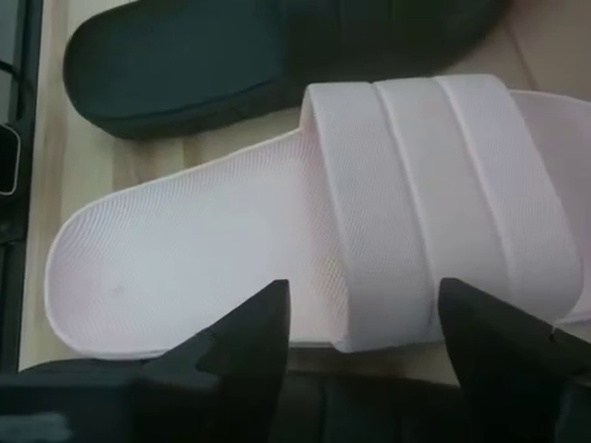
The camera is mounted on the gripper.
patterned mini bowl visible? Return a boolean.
false
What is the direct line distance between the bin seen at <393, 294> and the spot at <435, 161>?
can't see any bin
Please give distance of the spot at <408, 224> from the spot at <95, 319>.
0.136 m
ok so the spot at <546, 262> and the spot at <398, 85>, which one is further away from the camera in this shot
the spot at <398, 85>
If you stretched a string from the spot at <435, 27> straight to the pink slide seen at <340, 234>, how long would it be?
0.116 m
